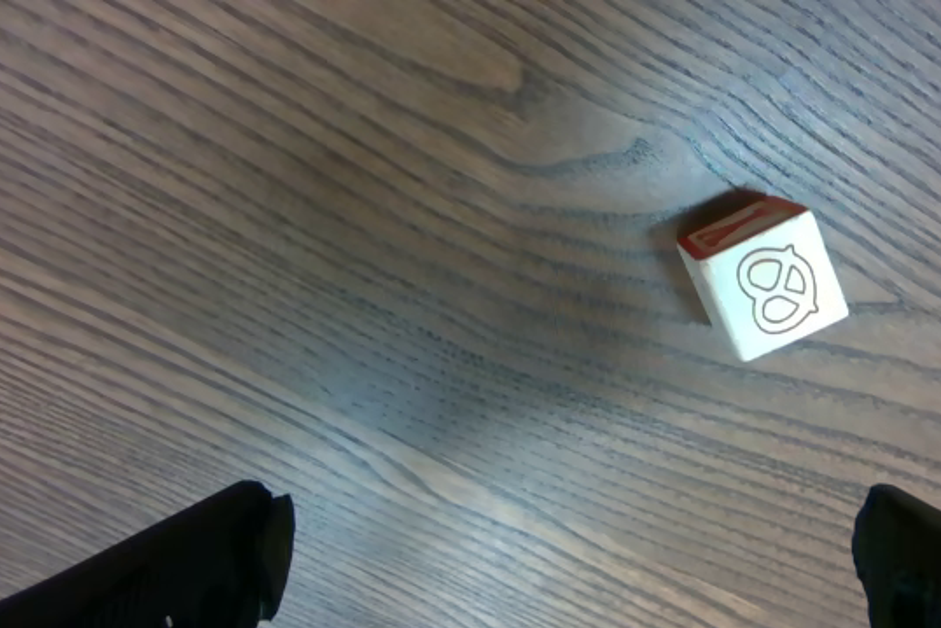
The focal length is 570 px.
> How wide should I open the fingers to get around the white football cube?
0.031 m
